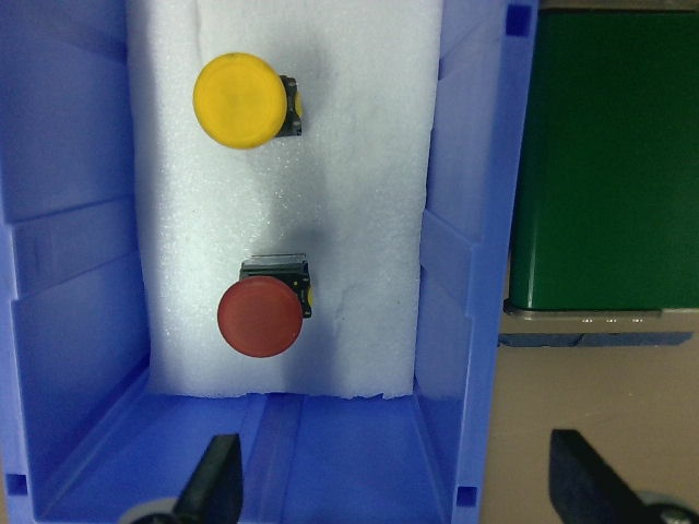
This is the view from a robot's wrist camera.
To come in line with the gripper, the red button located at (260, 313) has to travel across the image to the right.
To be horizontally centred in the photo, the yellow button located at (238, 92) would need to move right.
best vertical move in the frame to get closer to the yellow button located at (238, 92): up
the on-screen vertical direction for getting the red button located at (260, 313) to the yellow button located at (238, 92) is up
